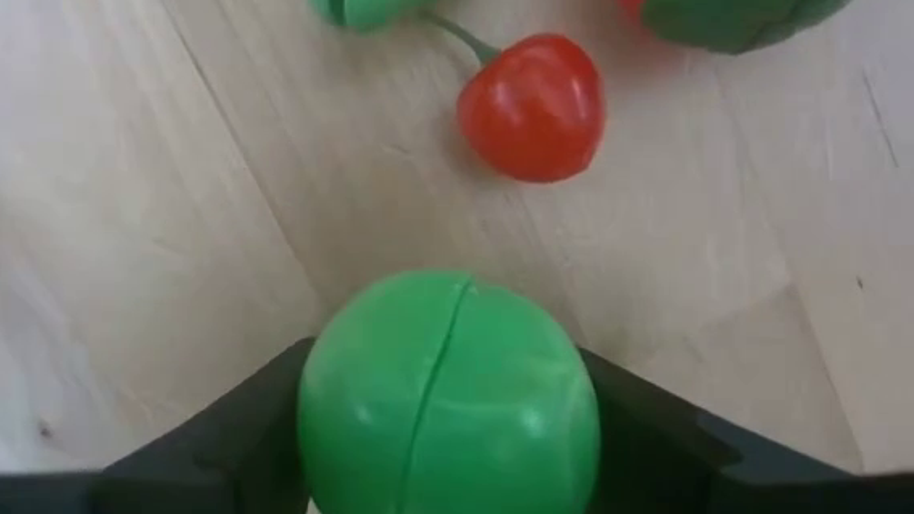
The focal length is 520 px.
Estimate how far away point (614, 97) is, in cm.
10.7
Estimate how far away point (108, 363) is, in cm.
11.2
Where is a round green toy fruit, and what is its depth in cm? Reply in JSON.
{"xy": [450, 411], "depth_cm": 6.9}
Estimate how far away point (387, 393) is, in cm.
7.2
